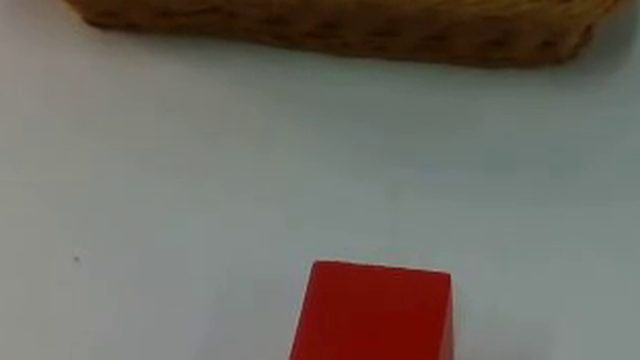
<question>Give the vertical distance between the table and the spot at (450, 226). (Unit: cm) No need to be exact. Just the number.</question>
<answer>0</answer>
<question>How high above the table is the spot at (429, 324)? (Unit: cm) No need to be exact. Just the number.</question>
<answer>5</answer>
